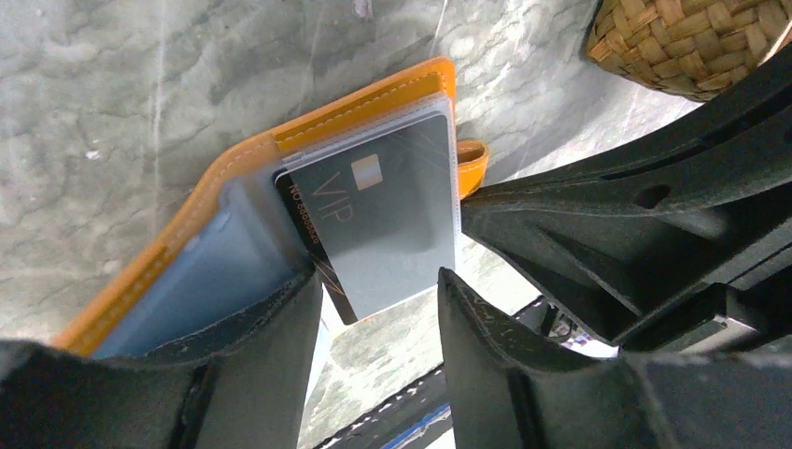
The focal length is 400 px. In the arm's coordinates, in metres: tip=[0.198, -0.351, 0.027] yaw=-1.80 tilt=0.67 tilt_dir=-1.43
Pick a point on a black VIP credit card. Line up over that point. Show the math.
Black VIP credit card: pixel (370, 196)
Where the gripper would land: (376, 272)
Offset right in the image ~ -0.003 m
Offset up in the image ~ 0.035 m
Image right, in the arm's axes = (cos(yaw), sin(yaw)) = (cos(-1.80), sin(-1.80)) = (-0.227, -0.974)
Image up, in the arm's axes = (-sin(yaw), cos(yaw)) = (0.974, -0.227)
Move = offset right * image right + offset up * image up = -0.003 * (-0.227, -0.974) + 0.035 * (0.974, -0.227) = (0.035, -0.005) m
Target = tip + move = (0.198, -0.351) + (0.035, -0.005) = (0.233, -0.356) m
Distance to move = sqrt(0.035**2 + (-0.005)**2) = 0.035 m
Lined up before the move (within 0.02 m)? 0.035 >= 0.02, so no
